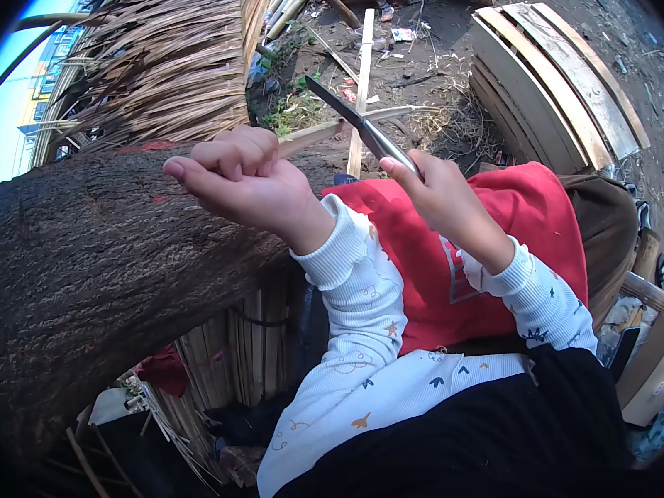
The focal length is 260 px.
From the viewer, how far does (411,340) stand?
1.224ft

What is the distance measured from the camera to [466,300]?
1.194 feet

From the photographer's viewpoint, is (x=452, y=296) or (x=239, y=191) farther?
(x=452, y=296)

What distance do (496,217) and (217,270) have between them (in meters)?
0.39

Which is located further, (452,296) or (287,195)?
(452,296)

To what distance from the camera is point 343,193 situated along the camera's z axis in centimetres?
35.0

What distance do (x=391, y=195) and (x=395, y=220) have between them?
4.0 cm

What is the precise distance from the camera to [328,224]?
24.2 centimetres

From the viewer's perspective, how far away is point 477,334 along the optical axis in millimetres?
370

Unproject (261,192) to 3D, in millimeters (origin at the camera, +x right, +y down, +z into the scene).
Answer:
(-46, -37, 160)

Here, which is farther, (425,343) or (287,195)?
(425,343)

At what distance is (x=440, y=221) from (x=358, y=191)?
5.76 inches

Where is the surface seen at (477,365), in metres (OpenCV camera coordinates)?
(0.191, 0.155, 0.271)

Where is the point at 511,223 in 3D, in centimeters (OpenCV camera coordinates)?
(25.9, -3.6, 30.0)

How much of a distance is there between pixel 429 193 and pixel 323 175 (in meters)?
0.34

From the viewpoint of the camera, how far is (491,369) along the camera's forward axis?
0.824 ft

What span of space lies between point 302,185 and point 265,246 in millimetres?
173

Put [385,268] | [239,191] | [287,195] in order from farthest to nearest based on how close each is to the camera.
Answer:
[385,268] > [287,195] > [239,191]

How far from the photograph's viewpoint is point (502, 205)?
0.32 m

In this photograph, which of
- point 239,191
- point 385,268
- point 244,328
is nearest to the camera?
point 239,191

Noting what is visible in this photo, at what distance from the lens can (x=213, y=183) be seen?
0.14 meters

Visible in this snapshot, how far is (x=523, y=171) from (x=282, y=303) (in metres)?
0.62

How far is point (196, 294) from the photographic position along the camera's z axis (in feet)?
0.80
